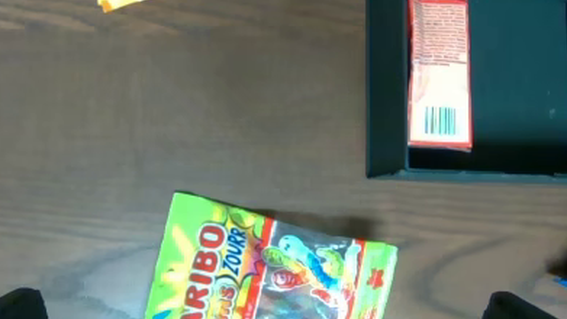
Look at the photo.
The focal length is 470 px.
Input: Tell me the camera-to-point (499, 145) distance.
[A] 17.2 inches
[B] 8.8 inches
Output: A
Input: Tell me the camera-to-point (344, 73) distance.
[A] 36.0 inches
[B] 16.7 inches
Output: B
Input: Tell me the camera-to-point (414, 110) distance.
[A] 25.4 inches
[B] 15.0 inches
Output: B
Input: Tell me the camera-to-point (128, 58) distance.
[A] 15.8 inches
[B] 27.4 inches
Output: A
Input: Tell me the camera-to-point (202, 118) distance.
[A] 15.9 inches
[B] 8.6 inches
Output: A
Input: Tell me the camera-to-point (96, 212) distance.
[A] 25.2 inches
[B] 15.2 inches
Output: B
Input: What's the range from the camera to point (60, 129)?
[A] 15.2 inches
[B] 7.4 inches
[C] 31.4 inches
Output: A
